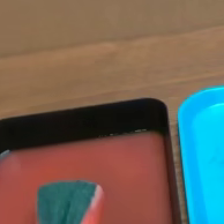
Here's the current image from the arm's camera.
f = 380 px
What distance is point (184,91) from the camera at?
Looks like 449 mm.
From the camera, how far is point (23,132)?
Around 398 mm.
Who's closer to the camera, point (38,176) or point (37,87)?
Point (38,176), it seems.
How far does the camera sit from point (116,117)?
Somewhere near 383 mm.
